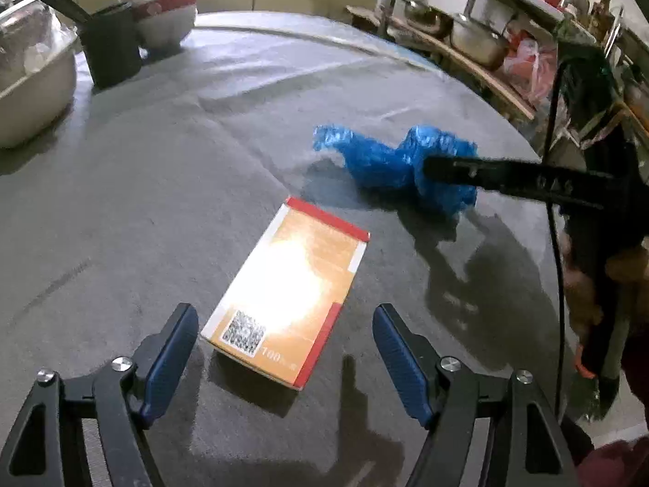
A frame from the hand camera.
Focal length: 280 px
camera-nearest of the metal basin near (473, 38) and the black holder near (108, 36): black holder
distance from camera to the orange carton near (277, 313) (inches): 4.3
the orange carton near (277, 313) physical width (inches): 1.8
